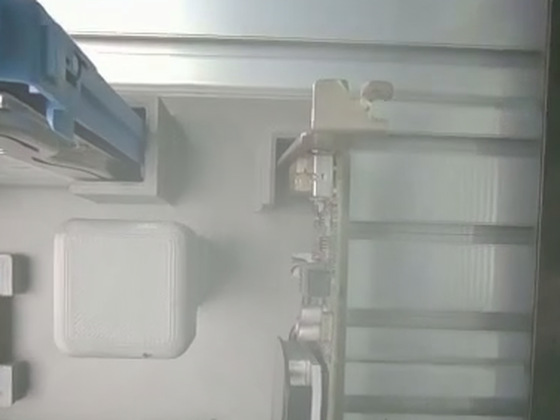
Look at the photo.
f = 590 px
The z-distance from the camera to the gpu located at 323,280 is seven inches.
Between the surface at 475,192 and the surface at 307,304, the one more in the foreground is the surface at 307,304.
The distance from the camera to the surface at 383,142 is eleven inches.
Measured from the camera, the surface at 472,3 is eleven inches away.
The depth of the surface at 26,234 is ten inches.
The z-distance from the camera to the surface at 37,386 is ten inches.
